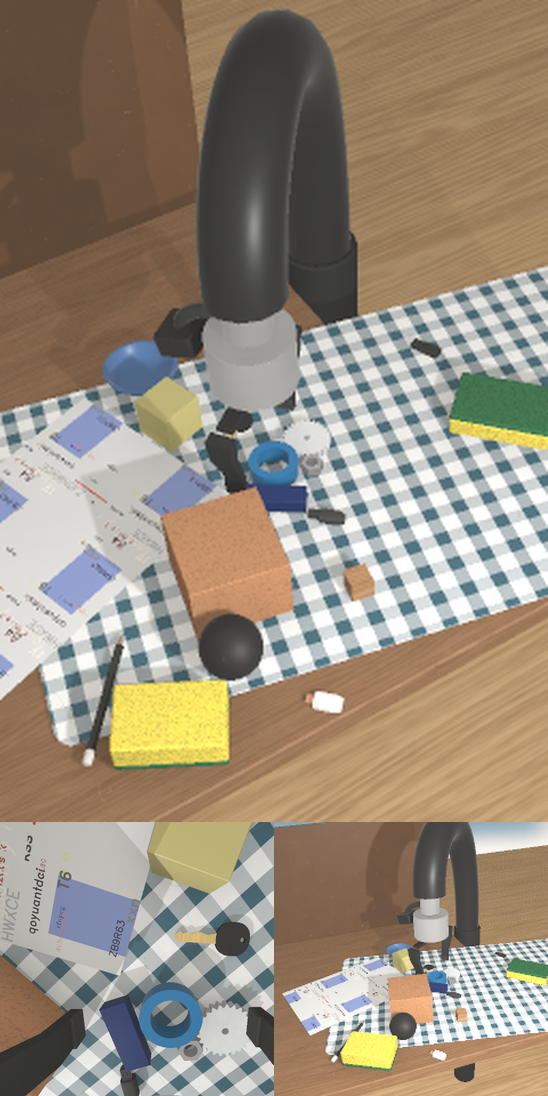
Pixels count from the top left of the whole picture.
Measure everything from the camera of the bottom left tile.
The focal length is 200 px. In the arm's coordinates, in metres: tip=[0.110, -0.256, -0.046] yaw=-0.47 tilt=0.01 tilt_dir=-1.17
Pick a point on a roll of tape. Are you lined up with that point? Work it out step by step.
Roll of tape: at (173, 1032)
Going straight down, the gripper lands at: (165, 1000)
Offset right in the image: about 0.007 m
Offset up in the image: about -0.025 m
Image right, in the arm's axes = (cos(yaw), sin(yaw)) = (cos(-0.47), sin(-0.47)) = (0.892, -0.453)
Image up, in the arm's axes = (-sin(yaw), cos(yaw)) = (0.453, 0.892)
Move = offset right * image right + offset up * image up = 0.007 * (0.892, -0.453) + (-0.025) * (0.453, 0.892) = (-0.005, -0.025) m
Target = tip + move = (0.110, -0.256) + (-0.005, -0.025) = (0.105, -0.281) m
Distance to move = sqrt((-0.005)^2 + (-0.025)^2) = 0.025 m
Lined up (within 0.02 m)? 0.025 >= 0.02, so no
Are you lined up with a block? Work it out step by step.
Block: at (126, 1033)
Going straight down, the gripper lands at: (165, 1000)
Offset right in the image: about -0.032 m
Offset up in the image: about -0.021 m
Image right, in the arm's axes = (cos(yaw), sin(yaw)) = (cos(-0.47), sin(-0.47)) = (0.892, -0.453)
Image up, in the arm's axes = (-sin(yaw), cos(yaw)) = (0.453, 0.892)
Move = offset right * image right + offset up * image up = -0.032 * (0.892, -0.453) + (-0.021) * (0.453, 0.892) = (-0.038, -0.004) m
Target = tip + move = (0.110, -0.256) + (-0.038, -0.004) = (0.072, -0.260) m
Distance to move = sqrt((-0.038)^2 + (-0.004)^2) = 0.038 m
Lined up (within 0.02 m)? 0.038 >= 0.02, so no
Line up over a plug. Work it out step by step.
Plug: at (129, 1083)
Going straight down, the gripper lands at: (165, 1000)
Offset right in the image: about -0.033 m
Offset up in the image: about -0.074 m
Image right, in the arm's axes = (cos(yaw), sin(yaw)) = (cos(-0.47), sin(-0.47)) = (0.892, -0.453)
Image up, in the arm's axes = (-sin(yaw), cos(yaw)) = (0.453, 0.892)
Move = offset right * image right + offset up * image up = -0.033 * (0.892, -0.453) + (-0.074) * (0.453, 0.892) = (-0.063, -0.051) m
Target = tip + move = (0.110, -0.256) + (-0.063, -0.051) = (0.047, -0.307) m
Distance to move = sqrt((-0.063)^2 + (-0.051)^2) = 0.081 m
Lined up already (within 0.02 m)? 0.081 >= 0.02, so no
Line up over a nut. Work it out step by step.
Nut: at (191, 1052)
Going straight down, the gripper lands at: (165, 1000)
Offset right in the image: about 0.023 m
Offset up in the image: about -0.048 m
Image right, in the arm's axes = (cos(yaw), sin(yaw)) = (cos(-0.47), sin(-0.47)) = (0.892, -0.453)
Image up, in the arm's axes = (-sin(yaw), cos(yaw)) = (0.453, 0.892)
Move = offset right * image right + offset up * image up = 0.023 * (0.892, -0.453) + (-0.048) * (0.453, 0.892) = (-0.001, -0.053) m
Target = tip + move = (0.110, -0.256) + (-0.001, -0.053) = (0.109, -0.309) m
Distance to move = sqrt((-0.001)^2 + (-0.053)^2) = 0.053 m
Lined up already (within 0.02 m)? 0.053 >= 0.02, so no
